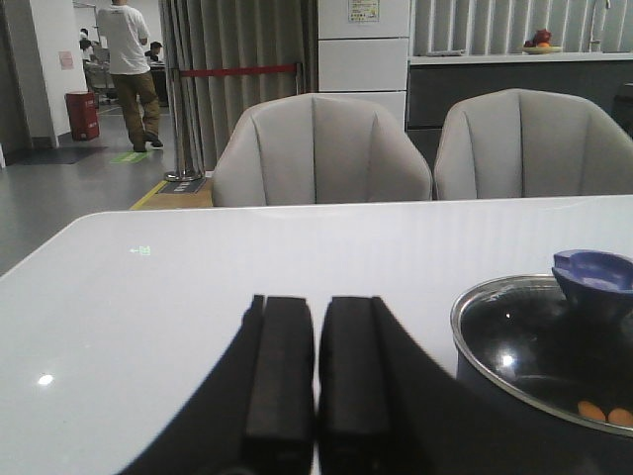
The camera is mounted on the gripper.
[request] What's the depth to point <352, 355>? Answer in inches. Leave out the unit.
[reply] 3.7
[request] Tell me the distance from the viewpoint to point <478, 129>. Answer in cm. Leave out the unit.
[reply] 114.9
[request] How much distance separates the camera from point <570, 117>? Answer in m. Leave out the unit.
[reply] 1.140
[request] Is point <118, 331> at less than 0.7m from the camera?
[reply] yes
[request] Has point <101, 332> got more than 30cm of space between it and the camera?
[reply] yes
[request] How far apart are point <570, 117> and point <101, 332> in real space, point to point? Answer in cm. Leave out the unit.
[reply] 109.0
